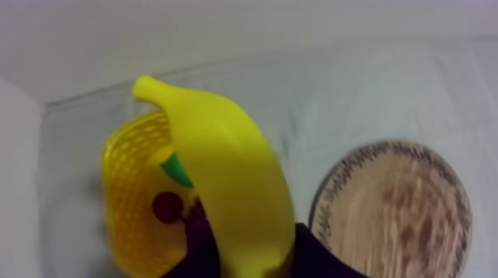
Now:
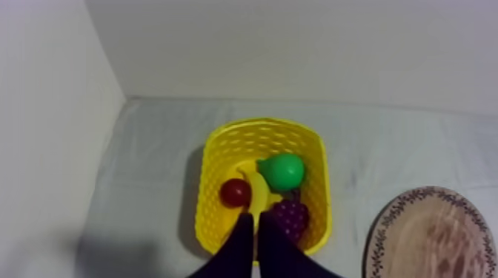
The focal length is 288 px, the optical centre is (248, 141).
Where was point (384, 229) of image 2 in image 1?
[329, 204]
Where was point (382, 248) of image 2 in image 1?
[328, 227]
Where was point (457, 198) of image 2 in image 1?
[419, 151]
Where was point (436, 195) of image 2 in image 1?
[391, 152]
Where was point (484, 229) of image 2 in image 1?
[454, 183]
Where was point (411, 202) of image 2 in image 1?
[360, 165]
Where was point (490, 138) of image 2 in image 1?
[457, 68]
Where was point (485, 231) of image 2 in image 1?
[455, 185]
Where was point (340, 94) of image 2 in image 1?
[260, 44]
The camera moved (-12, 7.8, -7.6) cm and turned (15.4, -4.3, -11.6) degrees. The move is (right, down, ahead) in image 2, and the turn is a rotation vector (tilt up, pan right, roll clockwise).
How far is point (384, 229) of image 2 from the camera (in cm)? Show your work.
In image 1: (329, 204)
Lens distortion: too large to triangulate
Depth by eye ≈ 45.8 cm
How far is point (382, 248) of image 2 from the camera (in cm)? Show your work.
In image 1: (328, 227)
Lens distortion: too large to triangulate
Depth by eye ≈ 44.0 cm
